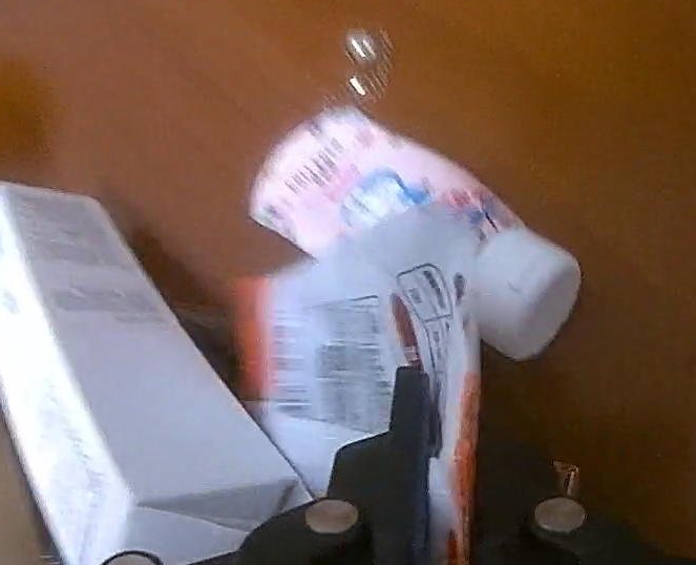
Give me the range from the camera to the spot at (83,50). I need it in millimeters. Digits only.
359
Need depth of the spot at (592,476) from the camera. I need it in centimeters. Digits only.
19.7
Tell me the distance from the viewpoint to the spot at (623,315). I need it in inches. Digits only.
8.1
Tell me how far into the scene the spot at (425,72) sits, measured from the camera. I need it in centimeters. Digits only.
26.0
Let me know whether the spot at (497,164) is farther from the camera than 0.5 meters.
no
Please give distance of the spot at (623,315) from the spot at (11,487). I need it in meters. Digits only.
0.289
